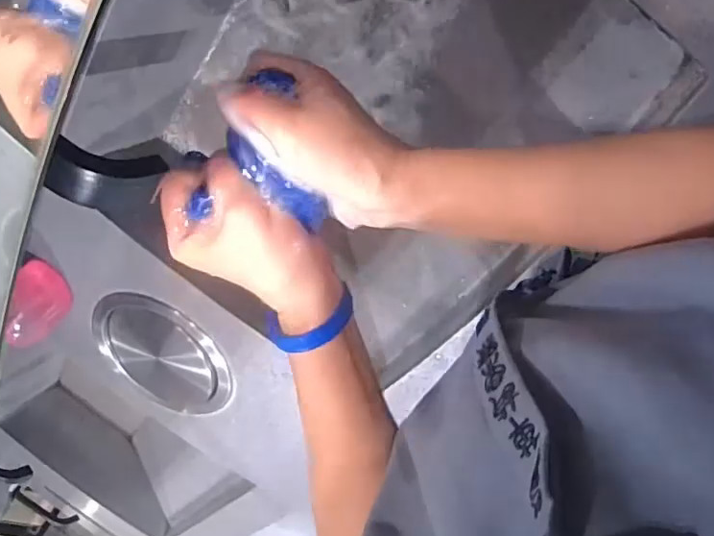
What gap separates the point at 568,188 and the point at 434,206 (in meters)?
0.071

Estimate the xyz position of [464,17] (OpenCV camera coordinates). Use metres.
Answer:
(0.113, -0.254, 0.561)

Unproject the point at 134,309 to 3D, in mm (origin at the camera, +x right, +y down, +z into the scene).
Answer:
(-273, 60, 699)

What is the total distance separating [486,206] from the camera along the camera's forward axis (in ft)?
0.990

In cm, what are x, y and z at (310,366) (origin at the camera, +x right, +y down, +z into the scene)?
(-2.8, 6.1, 35.8)

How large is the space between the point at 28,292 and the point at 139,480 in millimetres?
700

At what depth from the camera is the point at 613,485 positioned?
192mm

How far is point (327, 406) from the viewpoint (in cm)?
36.2

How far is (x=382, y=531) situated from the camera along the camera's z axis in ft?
1.008

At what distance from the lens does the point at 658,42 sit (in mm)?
438

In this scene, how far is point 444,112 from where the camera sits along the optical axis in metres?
0.600

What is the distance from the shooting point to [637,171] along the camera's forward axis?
0.282 meters

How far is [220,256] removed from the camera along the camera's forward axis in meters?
0.334

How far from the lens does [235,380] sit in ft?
2.321
